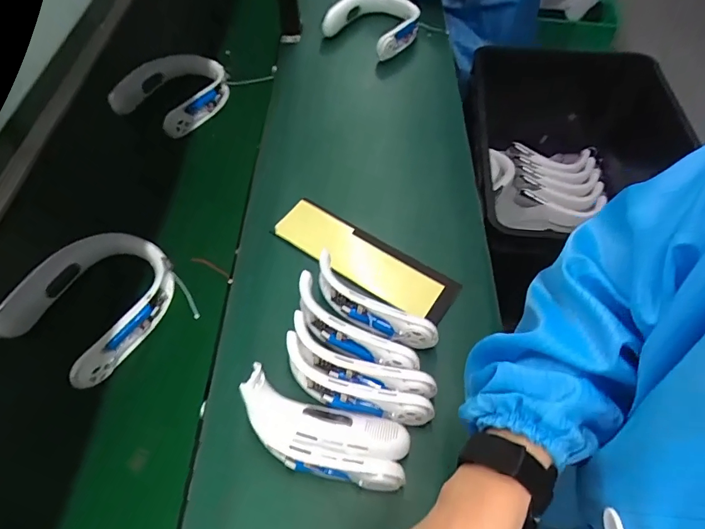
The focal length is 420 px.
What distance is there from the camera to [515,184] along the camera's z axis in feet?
4.03

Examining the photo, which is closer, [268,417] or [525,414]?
[525,414]

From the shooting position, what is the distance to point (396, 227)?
2.925 ft

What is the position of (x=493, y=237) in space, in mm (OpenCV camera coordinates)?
(261, -50, 788)

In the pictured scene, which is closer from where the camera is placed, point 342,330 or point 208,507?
point 208,507

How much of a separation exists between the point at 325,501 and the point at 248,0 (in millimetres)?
1040

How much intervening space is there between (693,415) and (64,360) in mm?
743

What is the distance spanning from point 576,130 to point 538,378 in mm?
1321

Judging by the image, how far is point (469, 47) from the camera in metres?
1.34

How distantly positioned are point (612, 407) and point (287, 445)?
12.75 inches

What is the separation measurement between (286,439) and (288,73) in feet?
2.76

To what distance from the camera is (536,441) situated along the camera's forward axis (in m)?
0.27

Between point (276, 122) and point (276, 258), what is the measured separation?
511 millimetres

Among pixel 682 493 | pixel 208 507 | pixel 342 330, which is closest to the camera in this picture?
pixel 682 493

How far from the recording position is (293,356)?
0.53 m

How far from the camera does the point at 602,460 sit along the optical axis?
261 millimetres

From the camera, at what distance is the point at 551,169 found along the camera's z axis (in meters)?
1.23

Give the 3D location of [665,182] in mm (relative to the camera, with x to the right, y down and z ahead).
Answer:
(198, -51, 268)

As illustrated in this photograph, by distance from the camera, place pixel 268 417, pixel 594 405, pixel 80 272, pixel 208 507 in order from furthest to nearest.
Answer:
pixel 80 272 → pixel 268 417 → pixel 208 507 → pixel 594 405

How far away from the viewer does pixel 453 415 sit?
1.751ft

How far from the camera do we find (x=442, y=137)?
92.0 cm

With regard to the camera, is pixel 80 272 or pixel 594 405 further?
pixel 80 272

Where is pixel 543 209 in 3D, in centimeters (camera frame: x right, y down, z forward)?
(52.4, -15.0, 116.5)
